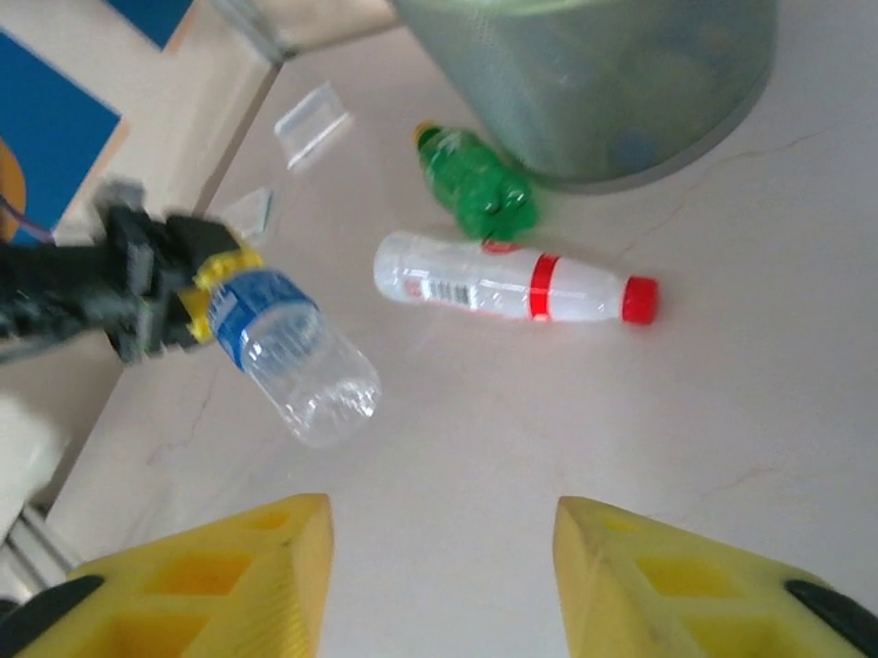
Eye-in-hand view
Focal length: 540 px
Query: If the green bottle at <479, 185> drifted to the right in the image, would it gain clearance from the red cap at <641, 300>?
Result: No
Query: If the robot turns its camera a little to the left, does the red cap at <641, 300> move toward the middle of the view?
Result: No
